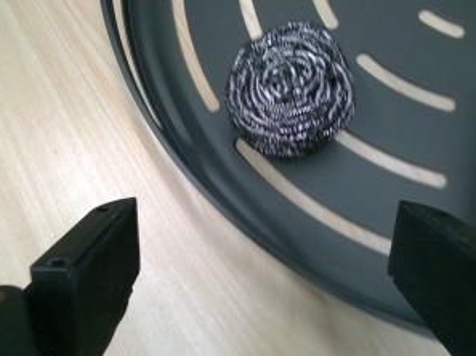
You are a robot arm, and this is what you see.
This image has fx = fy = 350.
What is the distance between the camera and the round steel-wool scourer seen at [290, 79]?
0.151 m.

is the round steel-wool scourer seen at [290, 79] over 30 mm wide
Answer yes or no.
Yes.

